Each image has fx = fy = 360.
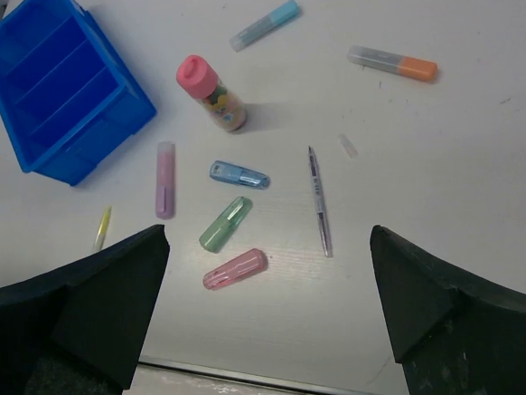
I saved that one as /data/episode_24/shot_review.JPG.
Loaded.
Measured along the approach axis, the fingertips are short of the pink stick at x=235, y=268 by 12.6 centimetres.
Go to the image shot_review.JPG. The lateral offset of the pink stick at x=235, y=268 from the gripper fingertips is 5.3 centimetres left.
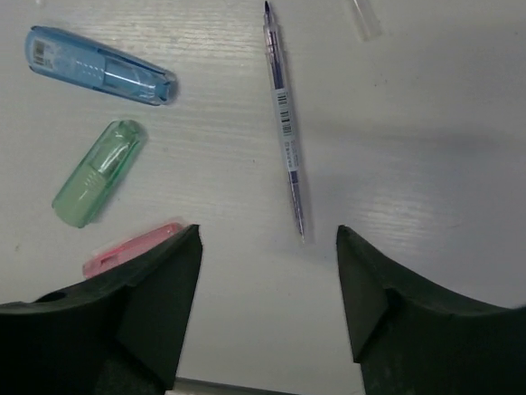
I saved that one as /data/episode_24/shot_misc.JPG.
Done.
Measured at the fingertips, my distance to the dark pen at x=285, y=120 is 8.4 centimetres.
